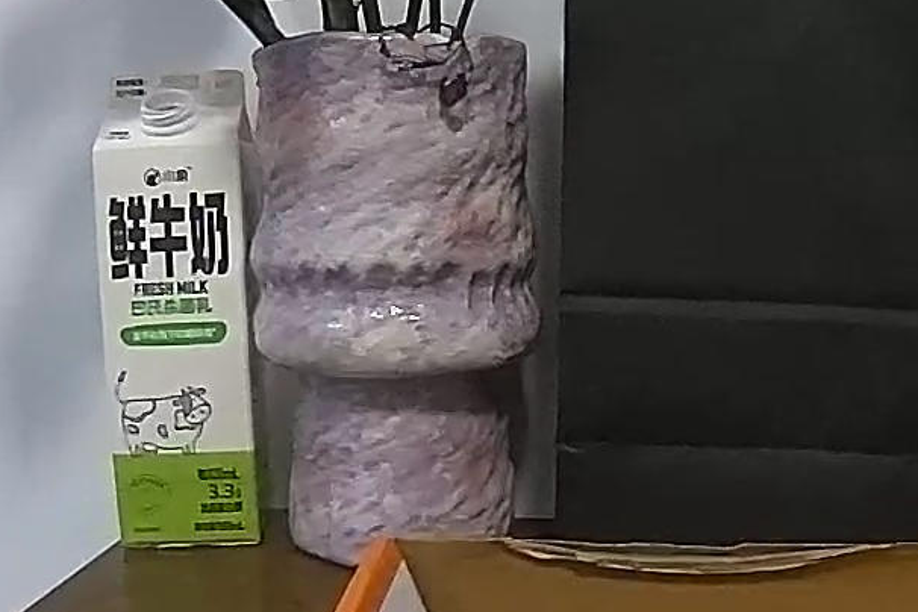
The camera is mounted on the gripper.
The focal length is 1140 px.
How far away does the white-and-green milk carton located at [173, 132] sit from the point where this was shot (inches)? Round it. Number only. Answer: 21
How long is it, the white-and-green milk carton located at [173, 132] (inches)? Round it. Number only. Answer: 9
